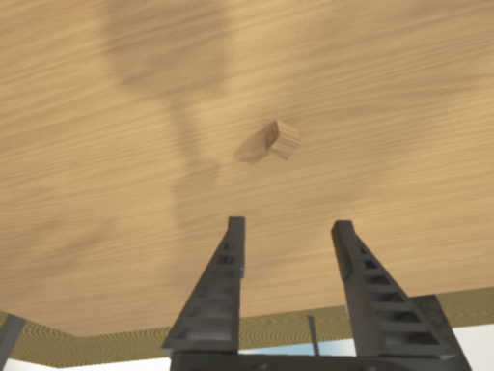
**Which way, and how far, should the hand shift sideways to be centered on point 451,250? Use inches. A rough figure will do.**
right by 12 in

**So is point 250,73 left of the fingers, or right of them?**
left

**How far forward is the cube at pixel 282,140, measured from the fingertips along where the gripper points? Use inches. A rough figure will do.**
approx. 4 in

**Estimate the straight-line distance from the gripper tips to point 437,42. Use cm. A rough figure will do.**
approx. 17 cm

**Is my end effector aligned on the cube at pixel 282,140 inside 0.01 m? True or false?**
false

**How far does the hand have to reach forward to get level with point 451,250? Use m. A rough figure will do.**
approx. 0.13 m

